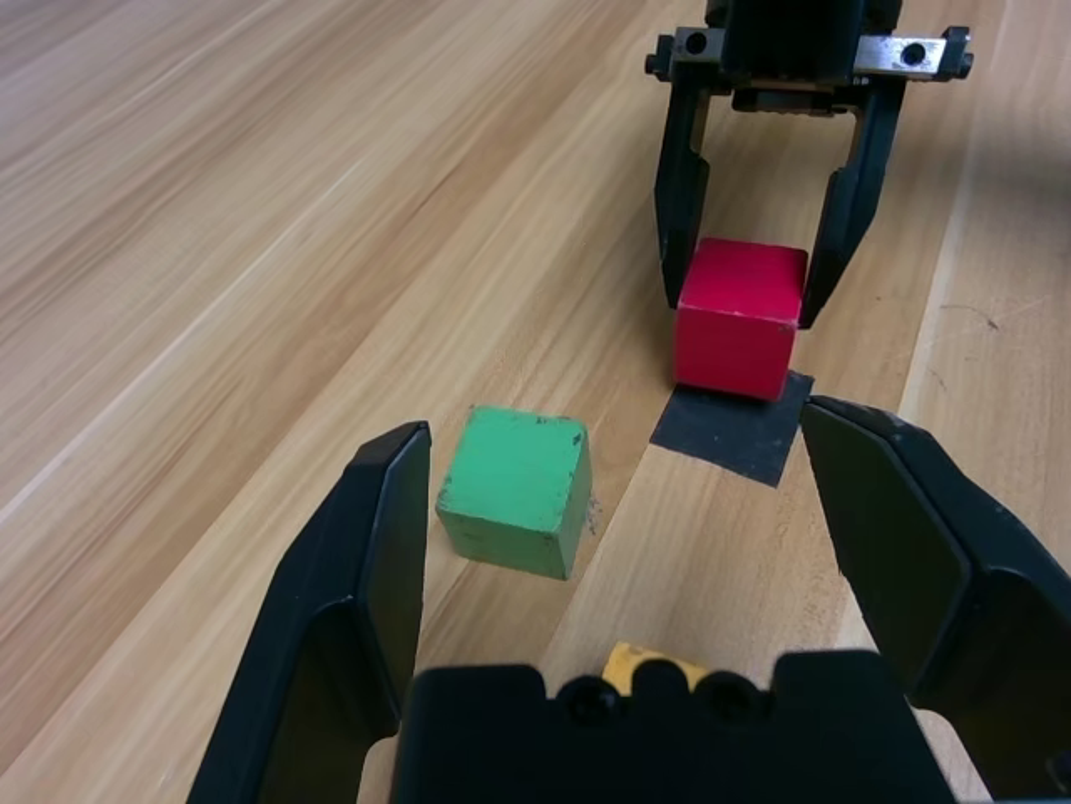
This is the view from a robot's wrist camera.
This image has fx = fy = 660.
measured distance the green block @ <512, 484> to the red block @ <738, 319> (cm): 9.6
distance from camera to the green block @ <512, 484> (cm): 20.6
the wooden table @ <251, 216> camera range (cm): 36.2
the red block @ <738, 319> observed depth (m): 0.227
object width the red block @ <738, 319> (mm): 41
